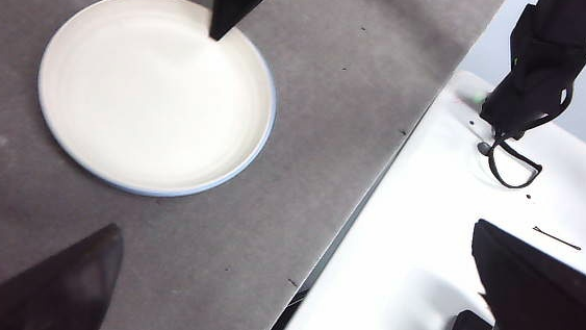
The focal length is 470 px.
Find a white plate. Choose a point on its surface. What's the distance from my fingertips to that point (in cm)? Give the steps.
Where the fingertips would meet: pixel (303, 234), depth: about 12.3 cm
White plate: pixel (160, 107), depth: about 48.3 cm
Ahead = object depth - fingertip depth = 48.3 - 12.3 = 36.0 cm
Right of the fingertips: about -14.2 cm
Down from the fingertips: about -4.4 cm
Straight-line distance = sqrt(ahead^2 + right^2 + down^2) = sqrt(36.0^2 + (-14.2)^2 + (-4.4)^2) = 38.9 cm
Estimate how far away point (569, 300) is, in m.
0.083
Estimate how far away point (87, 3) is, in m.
0.541
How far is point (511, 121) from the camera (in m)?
0.551
